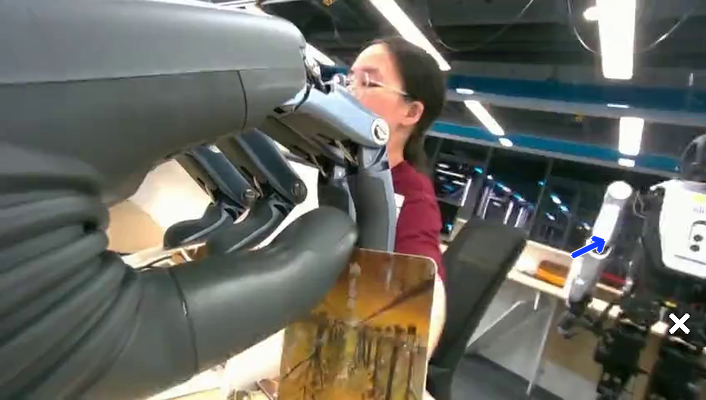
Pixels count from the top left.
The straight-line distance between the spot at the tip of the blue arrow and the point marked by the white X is forty-one centimetres.
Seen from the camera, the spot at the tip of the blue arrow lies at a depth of one hundred sixty-four centimetres.
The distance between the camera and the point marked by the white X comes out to one hundred forty-seven centimetres.
